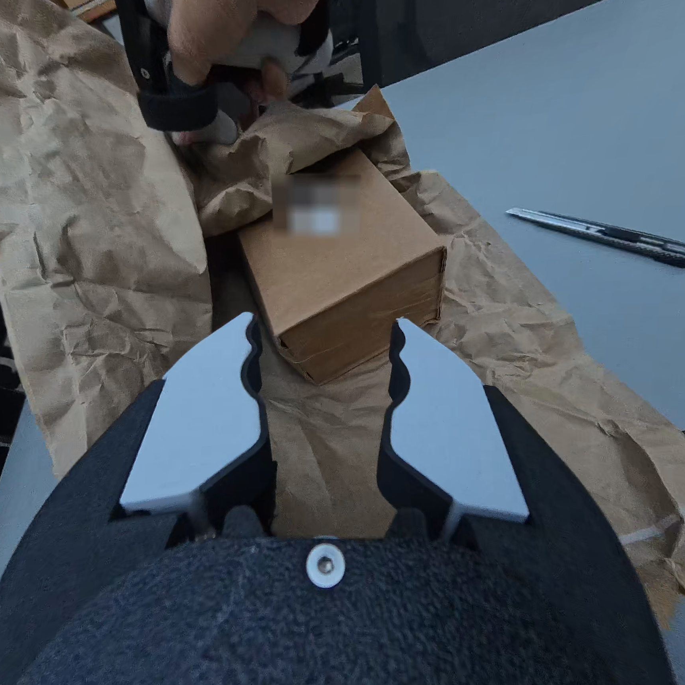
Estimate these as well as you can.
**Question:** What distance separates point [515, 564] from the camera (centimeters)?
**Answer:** 5 centimeters.

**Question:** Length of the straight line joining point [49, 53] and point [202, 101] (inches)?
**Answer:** 5 inches.

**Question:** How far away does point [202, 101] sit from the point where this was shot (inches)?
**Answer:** 8 inches.

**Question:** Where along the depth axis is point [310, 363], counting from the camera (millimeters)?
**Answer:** 263 millimeters.

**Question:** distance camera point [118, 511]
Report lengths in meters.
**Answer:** 0.06 meters.

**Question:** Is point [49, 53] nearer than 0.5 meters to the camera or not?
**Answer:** Yes.

